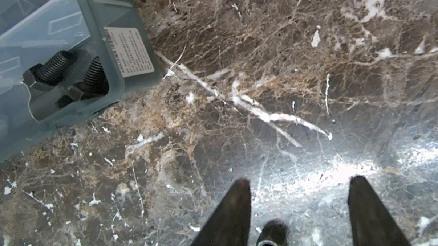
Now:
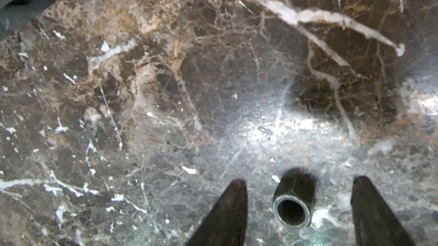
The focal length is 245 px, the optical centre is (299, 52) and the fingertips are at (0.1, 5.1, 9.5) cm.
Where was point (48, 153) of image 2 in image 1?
[78, 224]
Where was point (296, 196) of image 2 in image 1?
[272, 240]
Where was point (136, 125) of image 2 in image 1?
[157, 195]
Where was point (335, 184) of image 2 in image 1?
[299, 230]
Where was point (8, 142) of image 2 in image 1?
[44, 217]
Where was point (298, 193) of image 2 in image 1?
[273, 238]
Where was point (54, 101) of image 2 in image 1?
[93, 179]
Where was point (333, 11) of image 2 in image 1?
[290, 114]
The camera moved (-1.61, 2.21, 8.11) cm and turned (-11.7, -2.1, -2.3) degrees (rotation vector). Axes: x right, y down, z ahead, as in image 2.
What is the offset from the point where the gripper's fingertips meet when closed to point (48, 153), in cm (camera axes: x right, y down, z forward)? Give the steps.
Same point in image 1: (78, 224)
Lens distortion: small
Corrected for the turn = (78, 224) rotated by (11.7, 2.1, 2.3) degrees = (110, 147)
Disparity in x = 110 - 48 = 62 px
Pixels from centre = 110 - 299 = -189 px
Depth = (focal length · move right - pixels from centre · move ahead) / disparity = (245 · (-1.61) - (-189) · 8.11) / 62 = (-394.45 - (-1532.79)) / 62 = 1138.34 / 62 = 18.4 cm
Right of the camera ≈ -18.9 cm
Down from the camera ≈ 7.1 cm
Offset = (right, down, depth) - fingertips = (-18.9, 7.1, 18.4) - (0.1, 5.1, 9.5) = (-19.0, 2.0, 8.9) cm
Would the fingertips close on that exact spot? no
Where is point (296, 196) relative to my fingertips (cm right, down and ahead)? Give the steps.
Same point in image 1: (272, 240)
Lens distortion: small, but non-square pixels can throw off triangulation
Estimated depth ≈ 12.3 cm
Right of the camera ≈ -0.1 cm
Down from the camera ≈ 6.7 cm
Offset = (right, down, depth) - fingertips = (-0.1, 6.7, 12.3) - (0.1, 5.1, 9.5) = (-0.2, 1.6, 2.8) cm
Would the fingertips close on that exact spot? no
